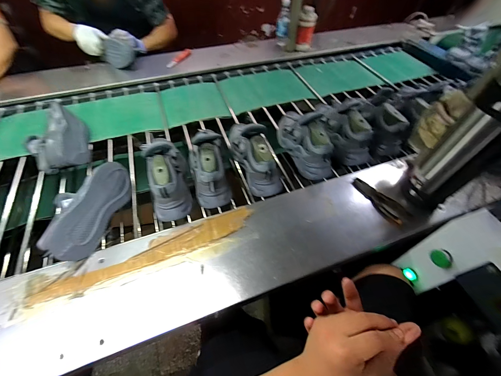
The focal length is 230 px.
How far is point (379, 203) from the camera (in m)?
0.68
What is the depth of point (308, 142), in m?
0.74
